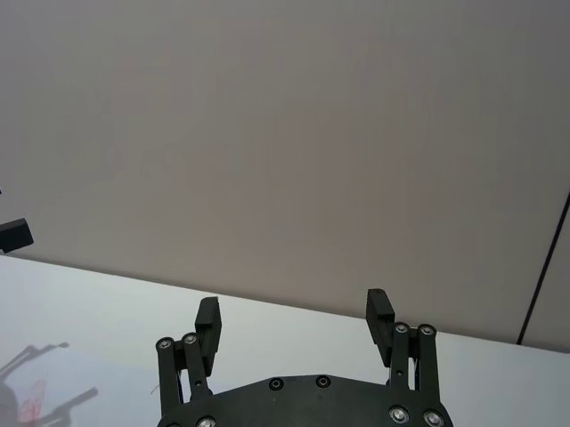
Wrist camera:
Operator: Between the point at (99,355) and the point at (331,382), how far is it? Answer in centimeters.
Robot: 37.0
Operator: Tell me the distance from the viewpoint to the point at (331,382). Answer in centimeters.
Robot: 10.0
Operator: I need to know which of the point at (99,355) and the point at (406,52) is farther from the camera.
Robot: point at (99,355)
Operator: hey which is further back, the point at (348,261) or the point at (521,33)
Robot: point at (348,261)
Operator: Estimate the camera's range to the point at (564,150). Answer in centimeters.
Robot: 30.7
